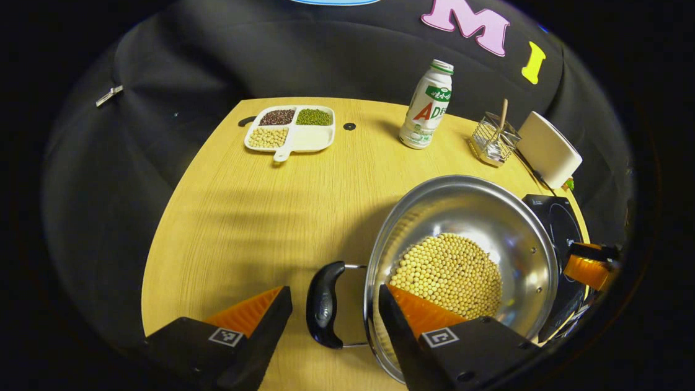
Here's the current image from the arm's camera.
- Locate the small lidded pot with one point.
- I don't see any small lidded pot in this image.
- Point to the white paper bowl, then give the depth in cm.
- I can't see the white paper bowl here.
- dist the milk bottle seen at [428, 106] to the surface at [454, 329]? Round it.
- Around 34 cm.
- Is a steel pot in the frame?
- Yes.
